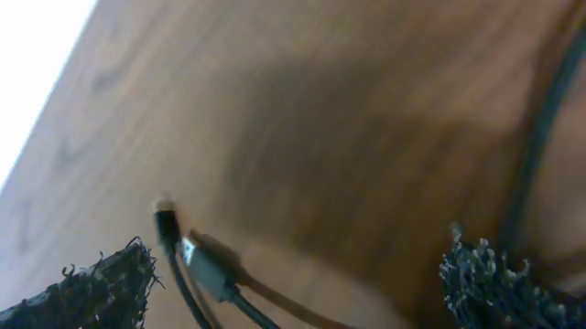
What's the depth to point (x=280, y=57)? Use cm. No need to be exact. Answer in JSON.

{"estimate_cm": 15}

Say how much deeper point (x=31, y=164) sits than point (x=282, y=252). Use cm. No need to be exact. Answer in JSON.

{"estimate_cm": 15}

How far is point (x=384, y=240) from where the picture was taken? Use cm. No need to be exact. Answer in JSON.

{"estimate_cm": 11}

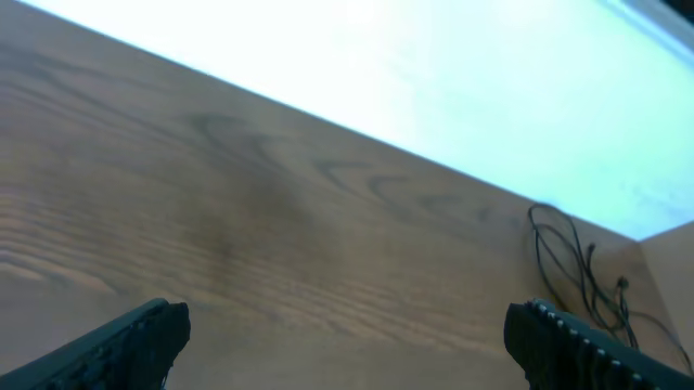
What's the depth to point (x=219, y=277)? Use cm. No need to be exact. Answer in JSON.

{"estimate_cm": 42}

Say how much deeper point (x=412, y=171) sits than point (x=381, y=320). Use cm. No need to be exact. Answer in JSON.

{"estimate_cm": 17}

How far is point (x=349, y=206) from where the picture was taken? Use cm. No need to be exact. Answer in JSON.

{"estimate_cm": 56}

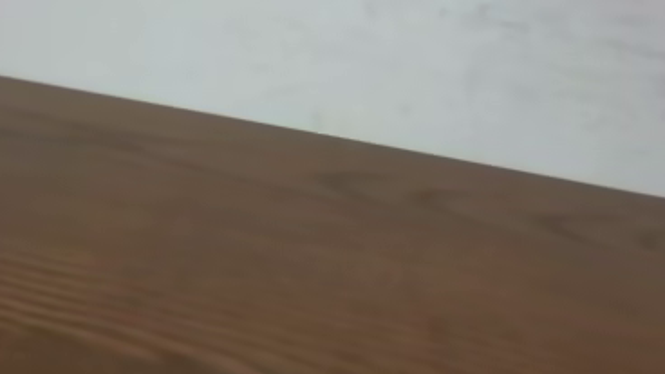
What's the depth to point (x=382, y=266)? Use cm. No need to be exact. Answer in JSON.

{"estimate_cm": 43}

Say how much deeper point (x=351, y=76) sits than point (x=131, y=165). Use cm. No need to be exact. Answer in JSON.

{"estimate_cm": 9}

How far is point (x=582, y=158) from where the picture was taken? Use cm. No need to be exact. Answer in JSON.

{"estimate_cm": 61}

